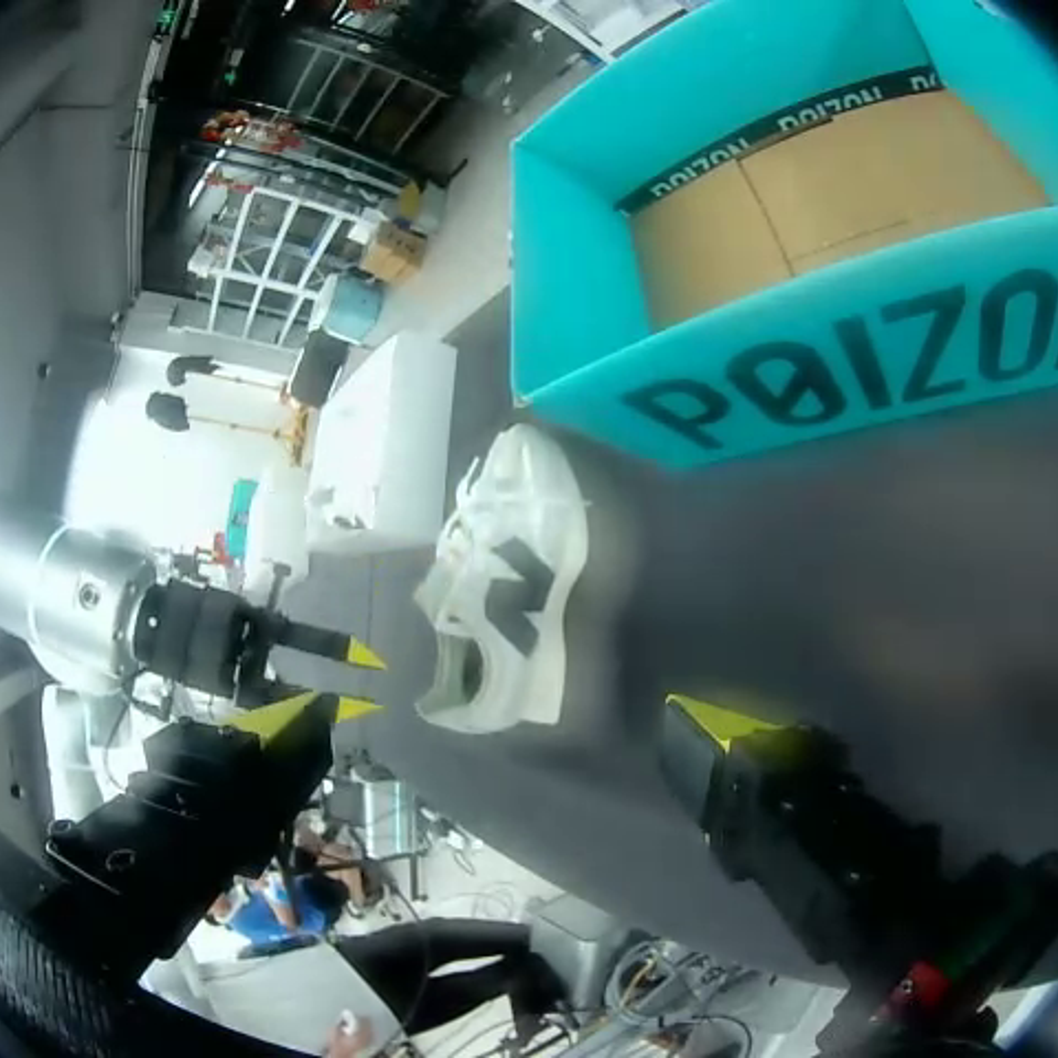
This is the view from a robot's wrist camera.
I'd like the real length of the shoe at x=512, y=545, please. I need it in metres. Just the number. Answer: 0.277
